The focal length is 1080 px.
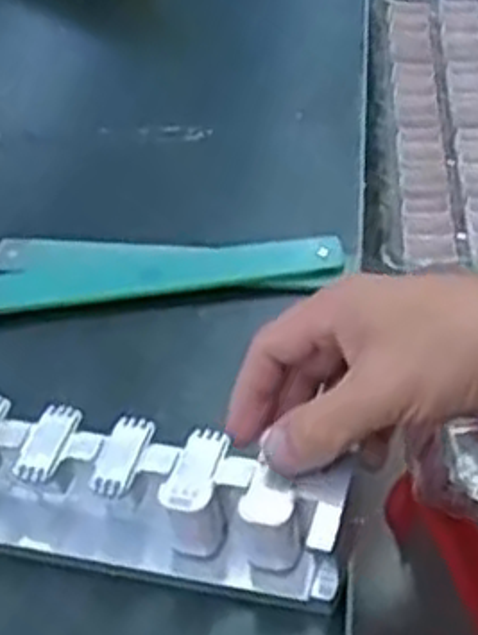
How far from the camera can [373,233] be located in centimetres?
68.2

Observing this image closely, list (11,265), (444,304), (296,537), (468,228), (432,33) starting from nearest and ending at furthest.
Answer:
(444,304), (296,537), (11,265), (468,228), (432,33)

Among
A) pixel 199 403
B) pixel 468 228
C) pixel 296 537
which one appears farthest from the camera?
pixel 468 228

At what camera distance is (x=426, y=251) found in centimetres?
68.2

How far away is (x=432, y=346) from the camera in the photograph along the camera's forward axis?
1.321 ft

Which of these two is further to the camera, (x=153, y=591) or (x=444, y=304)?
(x=153, y=591)

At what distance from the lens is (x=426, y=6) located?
2.872 ft

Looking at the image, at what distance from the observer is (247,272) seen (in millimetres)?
565

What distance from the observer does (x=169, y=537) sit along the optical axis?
46.4 cm

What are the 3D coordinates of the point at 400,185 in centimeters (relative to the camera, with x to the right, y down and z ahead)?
(11.1, -9.1, 73.1)

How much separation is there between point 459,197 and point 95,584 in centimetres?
38.1

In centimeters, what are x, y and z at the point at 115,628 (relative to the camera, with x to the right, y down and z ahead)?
(-4.8, 12.3, 45.2)

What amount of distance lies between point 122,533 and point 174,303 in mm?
140

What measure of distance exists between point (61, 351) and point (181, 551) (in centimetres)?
15.6

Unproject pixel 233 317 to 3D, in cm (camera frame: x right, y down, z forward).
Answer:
(-0.2, 0.0, 55.7)

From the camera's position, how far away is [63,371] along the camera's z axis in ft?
1.88

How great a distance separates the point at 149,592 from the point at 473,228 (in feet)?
1.15

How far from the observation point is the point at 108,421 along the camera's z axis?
1.820 ft

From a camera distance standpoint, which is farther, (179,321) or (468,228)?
(468,228)

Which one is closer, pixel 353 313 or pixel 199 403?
pixel 353 313

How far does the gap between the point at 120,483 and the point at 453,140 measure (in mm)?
430

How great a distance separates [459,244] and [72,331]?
260 millimetres

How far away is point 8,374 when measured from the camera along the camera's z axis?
57.5cm
